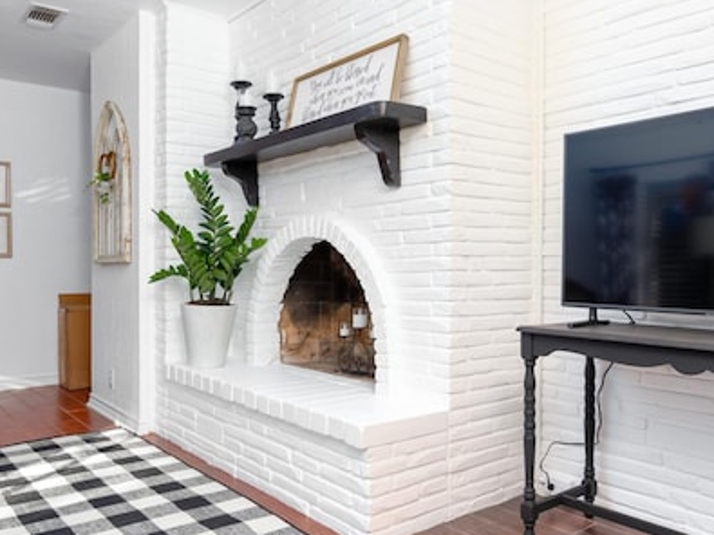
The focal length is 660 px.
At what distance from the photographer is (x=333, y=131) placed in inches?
111

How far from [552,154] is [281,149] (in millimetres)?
1309

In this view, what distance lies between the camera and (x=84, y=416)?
4.37 m

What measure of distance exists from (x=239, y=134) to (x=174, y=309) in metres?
1.08

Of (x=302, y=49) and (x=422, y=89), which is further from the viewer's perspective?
(x=302, y=49)

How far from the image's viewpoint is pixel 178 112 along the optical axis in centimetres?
395

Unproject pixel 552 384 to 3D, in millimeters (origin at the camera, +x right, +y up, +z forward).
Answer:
(824, -492, 2746)

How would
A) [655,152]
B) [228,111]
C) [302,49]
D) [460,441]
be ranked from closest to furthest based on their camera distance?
[655,152] < [460,441] < [302,49] < [228,111]

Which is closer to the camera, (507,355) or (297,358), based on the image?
(507,355)

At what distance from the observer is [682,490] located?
228 centimetres

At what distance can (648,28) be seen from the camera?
2411mm

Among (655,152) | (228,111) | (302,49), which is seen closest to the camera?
(655,152)

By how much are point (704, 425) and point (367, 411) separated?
1198 millimetres

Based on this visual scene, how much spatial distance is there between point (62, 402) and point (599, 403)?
3834 millimetres

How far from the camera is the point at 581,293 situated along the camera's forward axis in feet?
7.65

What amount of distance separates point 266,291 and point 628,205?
2.12 m

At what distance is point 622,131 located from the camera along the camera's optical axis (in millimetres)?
2219

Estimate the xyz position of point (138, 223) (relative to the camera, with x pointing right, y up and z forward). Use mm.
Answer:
(-1282, 259, 4021)

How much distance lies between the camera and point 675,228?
204cm

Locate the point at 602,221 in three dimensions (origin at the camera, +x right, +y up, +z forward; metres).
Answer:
(0.85, 0.16, 2.26)

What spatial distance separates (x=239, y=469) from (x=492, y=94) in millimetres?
1999

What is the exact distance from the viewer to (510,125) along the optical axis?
9.07 feet

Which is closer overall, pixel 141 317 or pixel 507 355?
pixel 507 355
